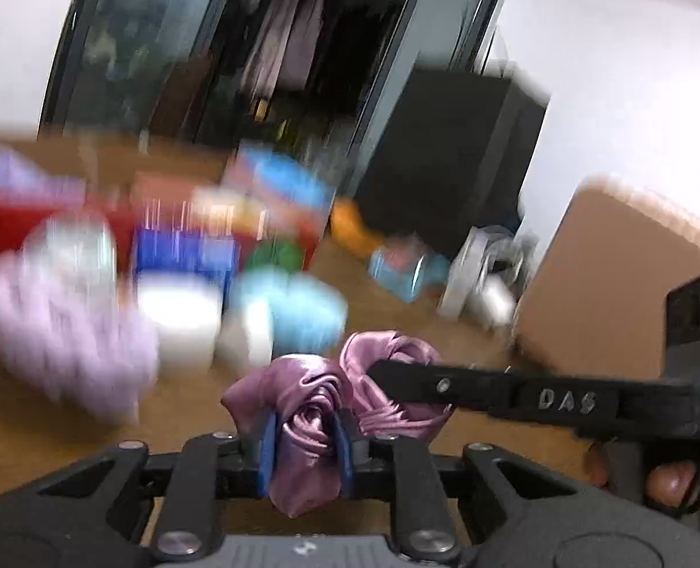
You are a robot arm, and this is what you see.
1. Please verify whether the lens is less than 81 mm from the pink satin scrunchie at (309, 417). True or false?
false
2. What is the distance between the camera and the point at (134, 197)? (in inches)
It's 15.8 in away.
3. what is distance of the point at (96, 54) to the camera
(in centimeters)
Roughly 145.4 cm.
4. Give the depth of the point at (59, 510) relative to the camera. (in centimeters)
5.5 cm or so.
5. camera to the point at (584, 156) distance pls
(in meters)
About 2.296 m.
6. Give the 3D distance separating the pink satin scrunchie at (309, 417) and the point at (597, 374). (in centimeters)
Roughly 38.7 cm.
